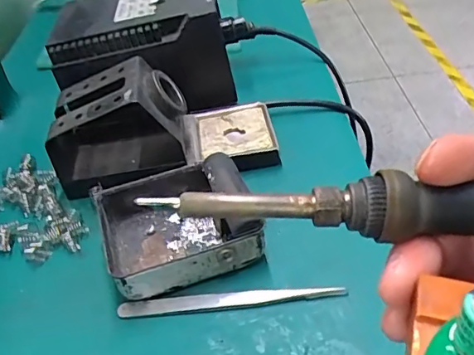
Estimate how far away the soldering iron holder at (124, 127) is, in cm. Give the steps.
Opposite edges: (45, 148), (186, 102)
Actual span across the view ≈ 11.0 cm
Span in the image = √((186 − 45)² + (148 − 102)²) = 148 px
Focal length ≈ 510 px
Depth = focal length × actual span / span in the image = 510 × 11.0 / 148 = 37.9 cm
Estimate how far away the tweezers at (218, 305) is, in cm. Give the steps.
Opposite edges: (117, 310), (346, 290)
Actual span across the view ≈ 13.1 cm
Span in the image = √((346 − 117)² + (310 − 290)²) = 230 px
Depth = focal length × actual span / span in the image = 510 × 13.1 / 230 = 29.0 cm
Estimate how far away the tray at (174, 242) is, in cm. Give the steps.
Opposite edges: (107, 262), (263, 220)
Actual span across the view ≈ 10.2 cm
Span in the image = √((263 − 107)² + (262 − 220)²) = 162 px
Depth = focal length × actual span / span in the image = 510 × 10.2 / 162 = 32.1 cm
